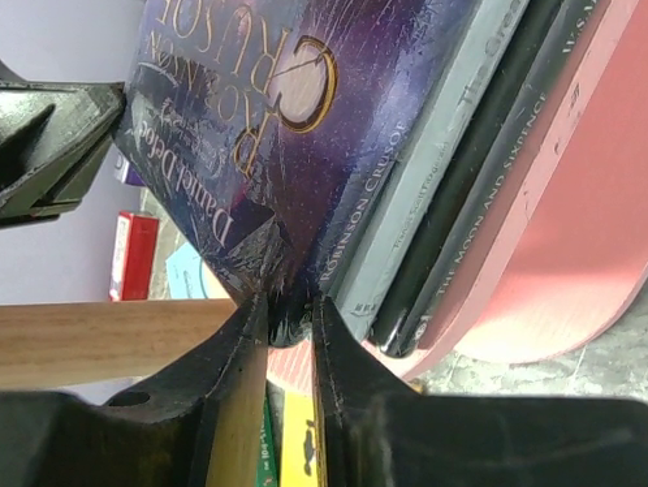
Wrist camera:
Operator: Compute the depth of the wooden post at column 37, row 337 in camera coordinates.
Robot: 164 millimetres.
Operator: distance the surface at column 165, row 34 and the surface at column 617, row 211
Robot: 252 millimetres.
